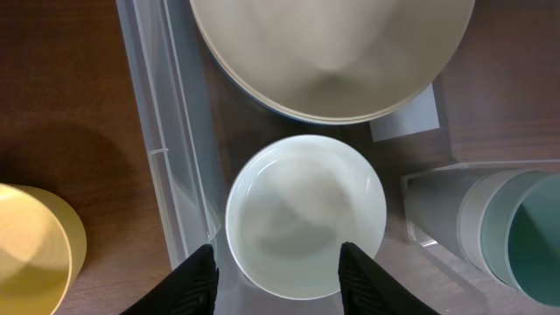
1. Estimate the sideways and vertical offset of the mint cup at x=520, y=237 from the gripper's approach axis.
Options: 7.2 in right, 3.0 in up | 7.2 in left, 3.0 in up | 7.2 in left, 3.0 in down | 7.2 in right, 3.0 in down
7.2 in right, 3.0 in down
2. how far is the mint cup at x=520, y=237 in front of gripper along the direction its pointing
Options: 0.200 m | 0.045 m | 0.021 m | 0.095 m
0.095 m
